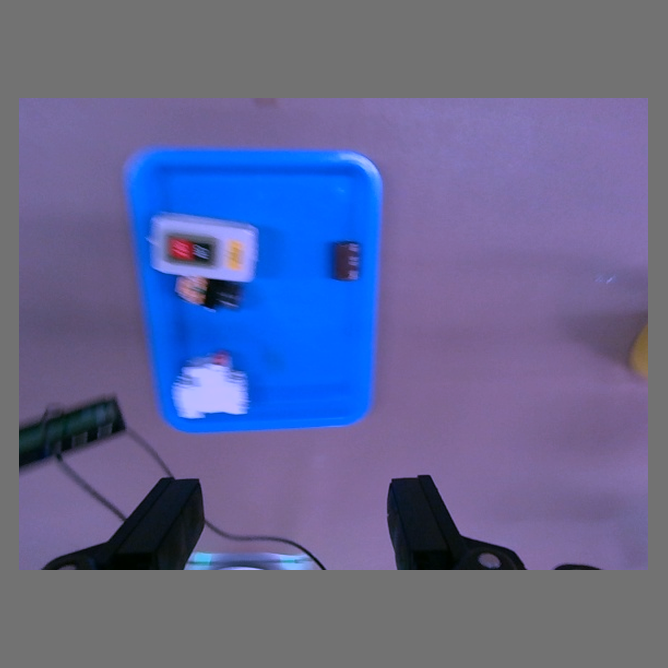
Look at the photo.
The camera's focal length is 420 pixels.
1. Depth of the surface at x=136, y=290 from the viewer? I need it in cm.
49.0
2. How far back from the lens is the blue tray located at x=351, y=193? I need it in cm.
47.8
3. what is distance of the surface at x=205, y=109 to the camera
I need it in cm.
43.3
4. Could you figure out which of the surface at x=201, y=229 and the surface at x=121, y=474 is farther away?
surface at x=121, y=474
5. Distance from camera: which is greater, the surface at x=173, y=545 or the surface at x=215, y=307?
surface at x=215, y=307
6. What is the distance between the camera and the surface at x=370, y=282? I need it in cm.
48.9
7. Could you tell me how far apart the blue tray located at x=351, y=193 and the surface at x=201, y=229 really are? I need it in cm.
17.1
